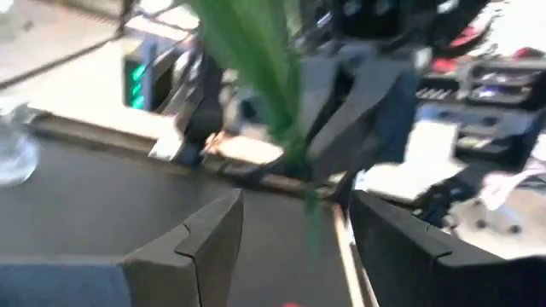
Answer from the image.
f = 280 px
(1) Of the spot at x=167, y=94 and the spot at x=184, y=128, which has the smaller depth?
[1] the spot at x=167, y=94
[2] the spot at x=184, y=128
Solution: 2
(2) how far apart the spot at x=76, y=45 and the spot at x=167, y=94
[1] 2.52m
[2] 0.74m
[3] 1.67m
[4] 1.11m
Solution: 3
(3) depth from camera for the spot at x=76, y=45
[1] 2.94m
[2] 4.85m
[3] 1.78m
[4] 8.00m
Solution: 1
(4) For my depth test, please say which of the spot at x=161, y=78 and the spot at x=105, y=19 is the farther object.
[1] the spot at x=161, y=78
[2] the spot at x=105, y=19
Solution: 2
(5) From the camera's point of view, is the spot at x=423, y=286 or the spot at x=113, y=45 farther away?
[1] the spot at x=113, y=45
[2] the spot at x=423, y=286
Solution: 1
